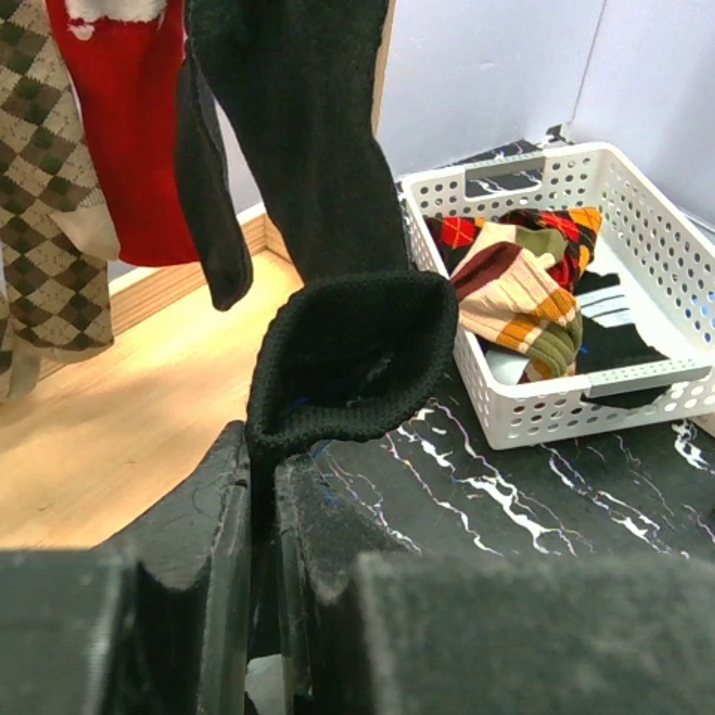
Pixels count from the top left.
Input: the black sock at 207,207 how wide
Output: 28 mm
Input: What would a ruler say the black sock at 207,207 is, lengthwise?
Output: 141 mm
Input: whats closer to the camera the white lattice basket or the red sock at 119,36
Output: The red sock
